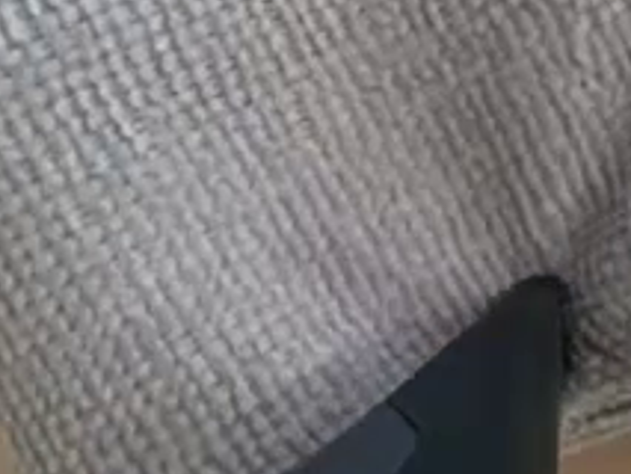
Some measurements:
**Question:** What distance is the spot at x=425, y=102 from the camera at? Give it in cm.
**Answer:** Around 10.8 cm.

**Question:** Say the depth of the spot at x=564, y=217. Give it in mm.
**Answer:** Depth: 105 mm.

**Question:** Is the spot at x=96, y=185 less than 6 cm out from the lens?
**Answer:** no

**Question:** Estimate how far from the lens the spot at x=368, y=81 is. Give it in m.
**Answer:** 0.109 m, roughly.

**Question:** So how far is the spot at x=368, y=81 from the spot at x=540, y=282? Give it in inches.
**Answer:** Close to 1.2 in.

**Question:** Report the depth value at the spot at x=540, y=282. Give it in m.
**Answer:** Its depth is about 0.102 m.

